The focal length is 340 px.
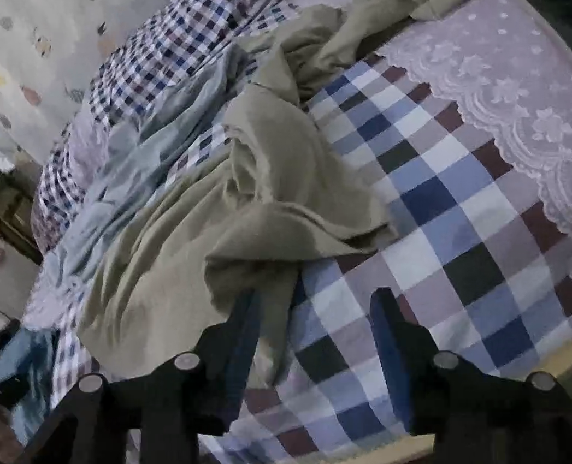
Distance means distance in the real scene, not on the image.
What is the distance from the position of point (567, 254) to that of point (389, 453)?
0.16 meters

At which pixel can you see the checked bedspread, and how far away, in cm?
(458,225), 15.8 cm

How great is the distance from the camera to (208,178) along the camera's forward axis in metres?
0.34

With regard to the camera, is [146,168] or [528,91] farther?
[146,168]

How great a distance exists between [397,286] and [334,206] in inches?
2.53

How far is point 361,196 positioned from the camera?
200 millimetres

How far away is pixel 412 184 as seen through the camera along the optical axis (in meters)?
0.19

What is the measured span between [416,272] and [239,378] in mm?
113

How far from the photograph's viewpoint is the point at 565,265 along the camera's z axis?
12.7 centimetres

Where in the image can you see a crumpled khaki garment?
(240, 203)

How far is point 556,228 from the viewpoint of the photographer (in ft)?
0.42

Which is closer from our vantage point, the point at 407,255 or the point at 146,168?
the point at 407,255

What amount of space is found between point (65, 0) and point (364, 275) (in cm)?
165.0

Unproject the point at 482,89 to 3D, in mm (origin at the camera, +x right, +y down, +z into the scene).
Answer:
(133, -96, 185)

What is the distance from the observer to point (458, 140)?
0.596 feet

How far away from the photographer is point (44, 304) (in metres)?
0.75

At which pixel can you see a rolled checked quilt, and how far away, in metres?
(211,12), 0.794 metres

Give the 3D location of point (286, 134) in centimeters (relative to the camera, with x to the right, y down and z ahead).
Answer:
(0.0, -6.8, 22.7)

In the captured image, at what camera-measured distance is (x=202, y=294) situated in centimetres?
25.6

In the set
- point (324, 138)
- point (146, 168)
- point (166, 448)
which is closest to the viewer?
point (166, 448)
